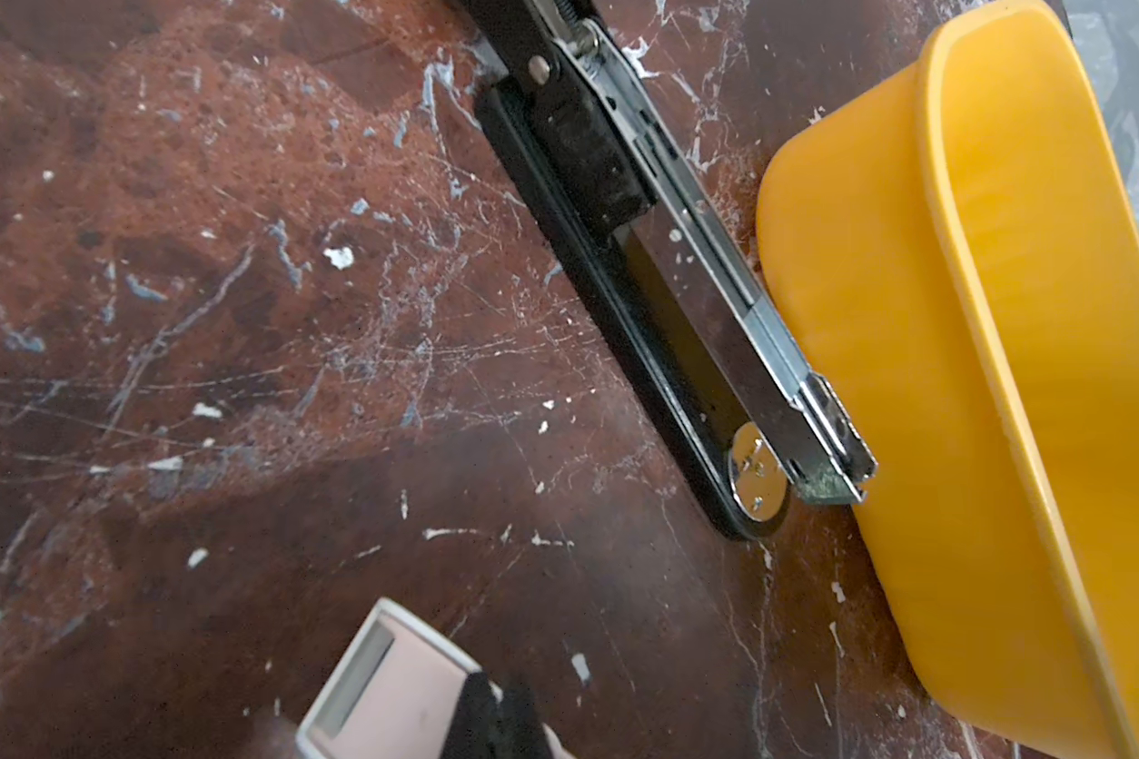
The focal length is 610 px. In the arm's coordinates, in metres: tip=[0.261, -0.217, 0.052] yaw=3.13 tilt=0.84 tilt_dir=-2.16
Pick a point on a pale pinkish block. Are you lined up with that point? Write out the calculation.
Pale pinkish block: at (384, 703)
Going straight down, the gripper lands at: (441, 683)
Error right in the picture ≈ -0.009 m
Error up in the picture ≈ -0.002 m
Picture right, in the arm's axes = (cos(yaw), sin(yaw)) = (cos(3.13), sin(3.13)) = (-1.000, 0.012)
Picture up, in the arm's axes = (-sin(yaw), cos(yaw)) = (-0.012, -1.000)
Move = error right × picture right + error up × picture up = -0.009 × (-1.000, 0.012) + (-0.002) × (-0.012, -1.000) = (0.009, 0.002) m
Target = tip + move = (0.261, -0.217) + (0.009, 0.002) = (0.270, -0.215) m
Distance to move = √(0.009² + 0.002²) = 0.009 m
Lined up (within 0.02 m)? 0.009 < 0.02, so yes
